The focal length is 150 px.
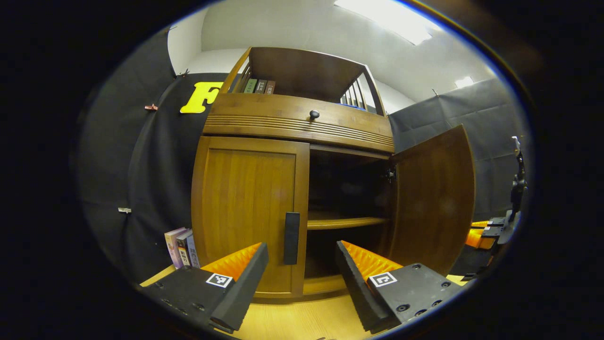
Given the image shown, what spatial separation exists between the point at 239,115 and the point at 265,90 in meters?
0.389

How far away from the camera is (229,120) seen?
0.328m

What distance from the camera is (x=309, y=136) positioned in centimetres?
36.0

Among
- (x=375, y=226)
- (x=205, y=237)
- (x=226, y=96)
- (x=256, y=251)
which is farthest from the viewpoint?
(x=375, y=226)

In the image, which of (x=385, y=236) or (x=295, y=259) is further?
(x=385, y=236)

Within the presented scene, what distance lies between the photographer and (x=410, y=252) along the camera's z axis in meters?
0.277

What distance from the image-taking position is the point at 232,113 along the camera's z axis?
0.333 metres

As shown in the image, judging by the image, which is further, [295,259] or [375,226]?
[375,226]

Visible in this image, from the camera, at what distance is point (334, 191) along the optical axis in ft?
2.445

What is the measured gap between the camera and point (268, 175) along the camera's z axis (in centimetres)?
33.0

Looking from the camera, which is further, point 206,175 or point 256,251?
point 206,175

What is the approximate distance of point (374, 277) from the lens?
0.063 meters

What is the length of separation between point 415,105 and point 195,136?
1696 mm

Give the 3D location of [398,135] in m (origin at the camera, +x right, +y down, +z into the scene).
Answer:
(0.890, -0.382, 1.115)

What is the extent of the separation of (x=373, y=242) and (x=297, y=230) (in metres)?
0.332

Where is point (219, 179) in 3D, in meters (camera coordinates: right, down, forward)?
(-0.181, 0.018, 0.305)

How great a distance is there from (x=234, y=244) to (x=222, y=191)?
5.72 inches

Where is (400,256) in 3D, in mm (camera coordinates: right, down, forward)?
(297, 283, 307)

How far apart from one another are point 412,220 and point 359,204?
10.67 inches

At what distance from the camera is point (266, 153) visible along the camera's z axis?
1.092ft

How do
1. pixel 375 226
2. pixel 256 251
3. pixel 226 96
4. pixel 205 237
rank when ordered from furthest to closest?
pixel 375 226, pixel 226 96, pixel 205 237, pixel 256 251

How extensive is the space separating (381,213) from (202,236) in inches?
20.72

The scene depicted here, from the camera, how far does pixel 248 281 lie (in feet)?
0.252
